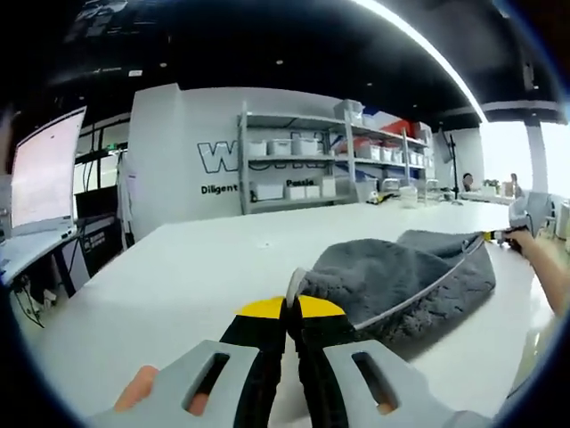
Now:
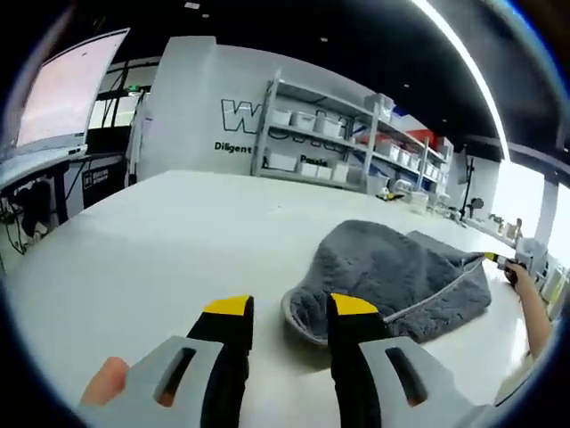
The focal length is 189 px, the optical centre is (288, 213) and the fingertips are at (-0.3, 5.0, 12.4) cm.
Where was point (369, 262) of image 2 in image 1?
[355, 283]
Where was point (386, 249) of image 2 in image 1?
[372, 264]
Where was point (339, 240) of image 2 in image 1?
[324, 266]
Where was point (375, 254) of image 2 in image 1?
[362, 271]
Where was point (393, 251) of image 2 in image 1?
[380, 264]
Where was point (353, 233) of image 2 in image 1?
[339, 255]
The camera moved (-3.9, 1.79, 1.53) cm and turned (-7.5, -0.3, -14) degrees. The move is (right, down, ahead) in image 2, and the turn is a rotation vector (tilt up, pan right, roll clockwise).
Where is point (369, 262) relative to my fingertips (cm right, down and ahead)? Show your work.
Same point in image 1: (355, 283)
Lens distortion: too large to triangulate
Depth by eye ≈ 24.9 cm
Right of the camera ≈ 11.6 cm
Down from the camera ≈ 7.0 cm
From the fingertips = (right, down, depth) − fingertips = (11.6, 7.0, 24.9) − (-0.3, 5.0, 12.4) = (11.9, 2.0, 12.5) cm
Between the fingers? no
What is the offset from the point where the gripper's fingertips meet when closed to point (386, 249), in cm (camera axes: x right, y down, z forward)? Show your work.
Same point in image 1: (372, 264)
Lens distortion: too large to triangulate
Depth by eye ≈ 28.7 cm
Right of the camera ≈ 16.5 cm
Down from the camera ≈ 6.0 cm
From the fingertips = (right, down, depth) − fingertips = (16.5, 6.0, 28.7) − (-0.3, 5.0, 12.4) = (16.8, 1.0, 16.3) cm
Between the fingers? no
